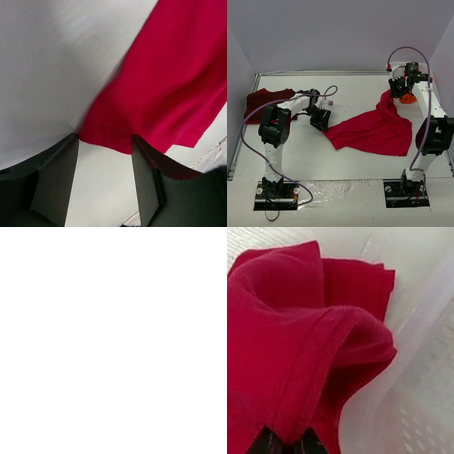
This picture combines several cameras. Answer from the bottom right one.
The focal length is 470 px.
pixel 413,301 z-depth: 30.5 cm
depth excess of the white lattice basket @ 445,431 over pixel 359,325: 15.6 cm
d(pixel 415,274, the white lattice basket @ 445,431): 10.6 cm
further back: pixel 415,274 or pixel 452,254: pixel 415,274
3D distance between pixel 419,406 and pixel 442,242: 10.6 cm
